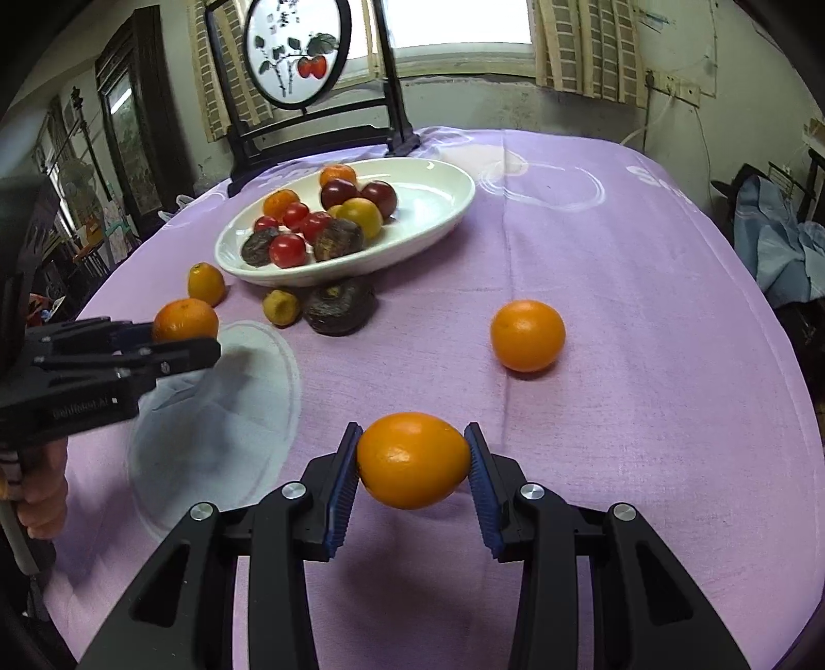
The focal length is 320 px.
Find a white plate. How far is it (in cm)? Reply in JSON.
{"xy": [436, 191], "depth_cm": 30.4}
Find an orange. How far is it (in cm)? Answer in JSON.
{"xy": [413, 459], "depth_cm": 9.3}
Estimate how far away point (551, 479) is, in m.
0.121
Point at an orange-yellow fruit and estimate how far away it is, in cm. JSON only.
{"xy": [184, 319], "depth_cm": 14.1}
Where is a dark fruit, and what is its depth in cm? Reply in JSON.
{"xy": [336, 191], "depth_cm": 27.6}
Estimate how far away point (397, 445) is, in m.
0.097
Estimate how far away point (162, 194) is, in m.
1.063
